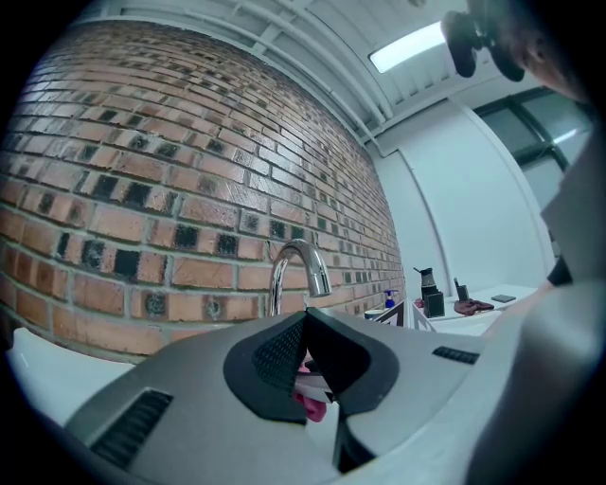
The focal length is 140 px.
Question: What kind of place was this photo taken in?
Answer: It was taken indoors at a sink area beside a brick wall, with a white counter nearby.

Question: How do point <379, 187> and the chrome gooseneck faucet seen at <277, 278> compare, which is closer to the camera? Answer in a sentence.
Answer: Comparing how far point <379, 187> and the chrome gooseneck faucet seen at <277, 278> are from the camera, the nearer is the chrome gooseneck faucet seen at <277, 278>.

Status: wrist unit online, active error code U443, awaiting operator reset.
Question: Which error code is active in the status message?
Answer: Error code U443

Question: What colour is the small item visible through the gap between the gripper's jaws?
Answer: The small item seen between the jaws is pink.

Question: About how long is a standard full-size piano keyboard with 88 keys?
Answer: A standard 88-key piano keyboard is about 1.2 metres long.

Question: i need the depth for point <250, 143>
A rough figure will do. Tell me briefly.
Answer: The depth of point <250, 143> is 36 centimetres.

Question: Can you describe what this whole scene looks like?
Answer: A wide-angle view over a grey and black gripper shows a shiny curved faucet in front of a brick wall. To the right there is a white counter with a few dark items and a small blue bottle, and part of a person is visible at the upper right. A bright light hangs from the white ceiling.

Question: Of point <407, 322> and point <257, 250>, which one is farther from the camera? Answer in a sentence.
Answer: Comparing point <407, 322> and point <257, 250>, the more distant object is point <257, 250>.

